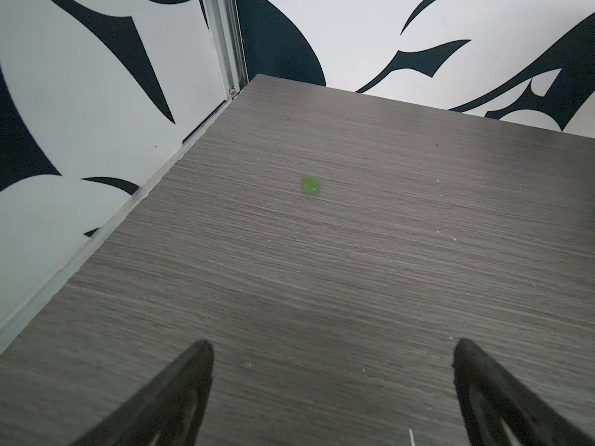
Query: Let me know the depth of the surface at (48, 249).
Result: 25.9 cm, roughly.
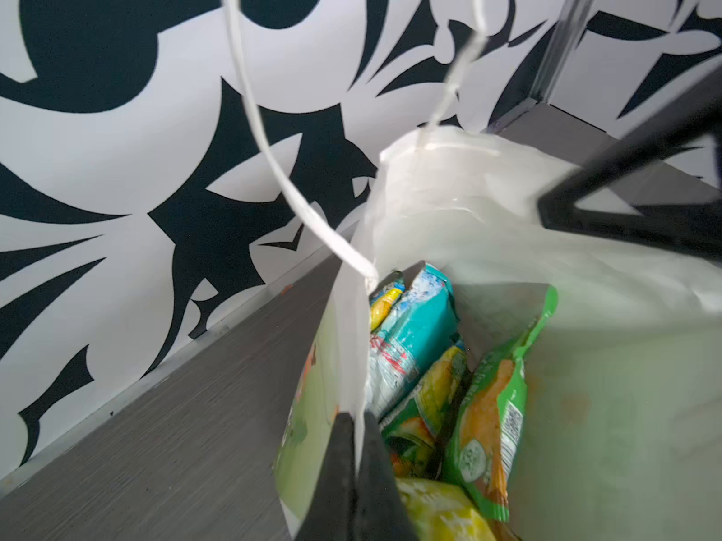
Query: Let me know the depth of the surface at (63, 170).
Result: 21.9 cm, roughly.
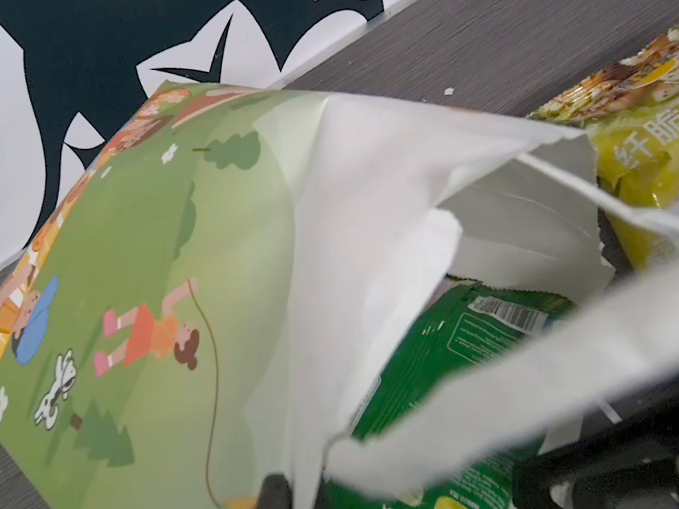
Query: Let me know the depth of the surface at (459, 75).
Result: 38.1 cm, roughly.
